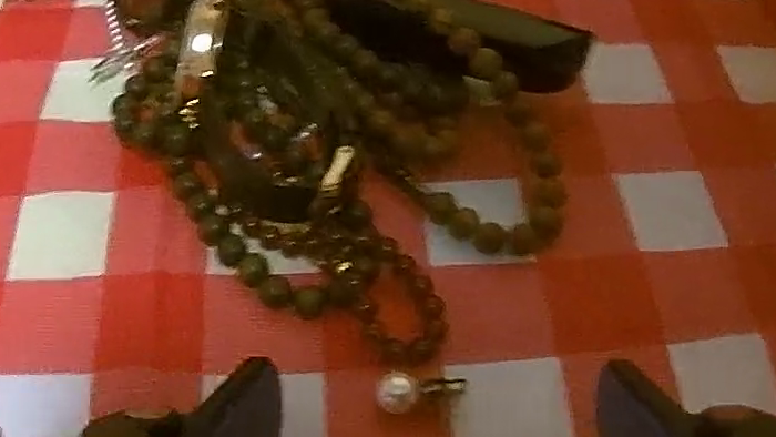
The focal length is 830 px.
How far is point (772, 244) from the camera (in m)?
0.219
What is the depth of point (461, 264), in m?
0.207
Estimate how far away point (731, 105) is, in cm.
25.4
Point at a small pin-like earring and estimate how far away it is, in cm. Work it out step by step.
Pixel: (397, 393)
Endpoints: (376, 392), (460, 392)
Apparent size = 460 - 376 = 84 px
True size ≈ 1.9 cm
Depth = focal length × true size / apparent size = 830 × 1.9 / 84 = 18.8 cm
